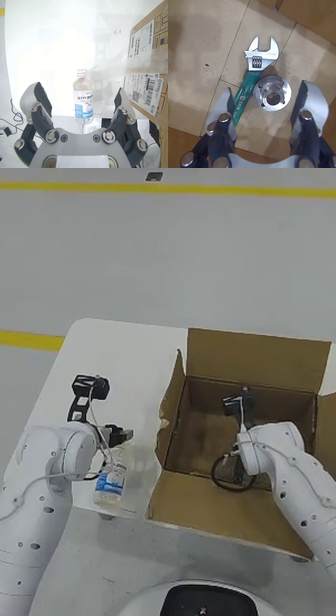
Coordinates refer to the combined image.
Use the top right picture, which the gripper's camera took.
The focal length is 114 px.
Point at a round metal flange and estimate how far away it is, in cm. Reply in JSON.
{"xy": [272, 104], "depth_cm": 15.8}
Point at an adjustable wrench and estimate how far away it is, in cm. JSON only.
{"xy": [249, 84], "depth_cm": 15.6}
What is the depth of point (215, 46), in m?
0.147
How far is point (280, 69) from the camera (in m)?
0.162
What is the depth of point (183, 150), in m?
0.160
